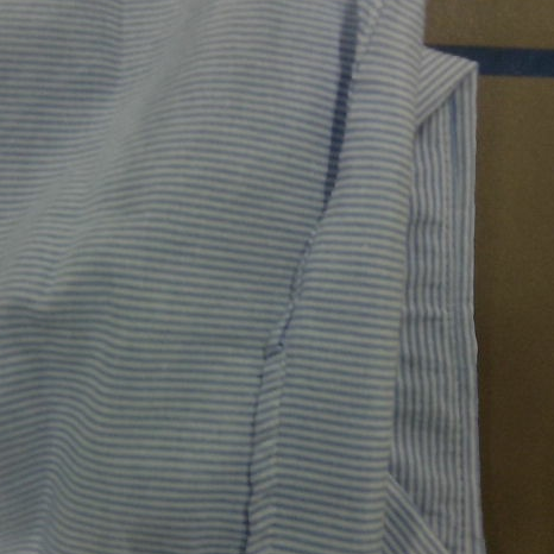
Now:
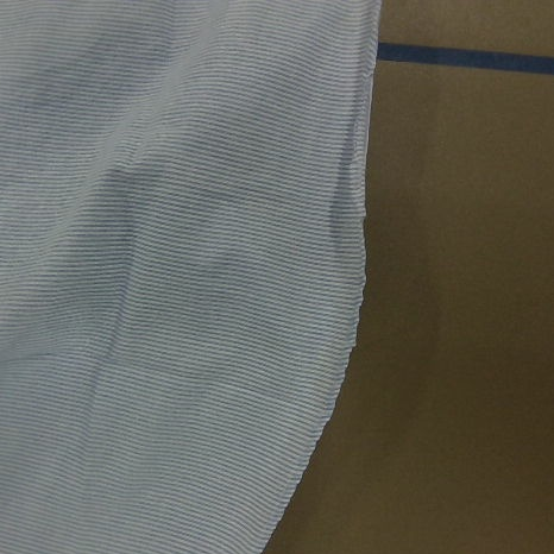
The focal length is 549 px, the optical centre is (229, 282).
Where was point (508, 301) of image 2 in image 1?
out of view
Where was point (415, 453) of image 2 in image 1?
out of view
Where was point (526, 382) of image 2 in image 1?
out of view
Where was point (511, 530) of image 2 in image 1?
out of view
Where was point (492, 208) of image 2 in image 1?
out of view
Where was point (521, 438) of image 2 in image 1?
out of view
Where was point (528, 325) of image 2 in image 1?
out of view
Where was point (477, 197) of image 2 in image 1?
out of view
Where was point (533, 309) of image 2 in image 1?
out of view
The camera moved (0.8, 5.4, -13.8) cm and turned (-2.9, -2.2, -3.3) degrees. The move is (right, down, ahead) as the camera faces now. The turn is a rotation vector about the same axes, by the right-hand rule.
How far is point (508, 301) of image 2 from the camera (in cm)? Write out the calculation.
In image 1: out of view, so can't triangulate
Depth ≈ 30.1 cm
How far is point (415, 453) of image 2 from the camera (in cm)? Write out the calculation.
In image 1: out of view, so can't triangulate
Depth ≈ 30.2 cm
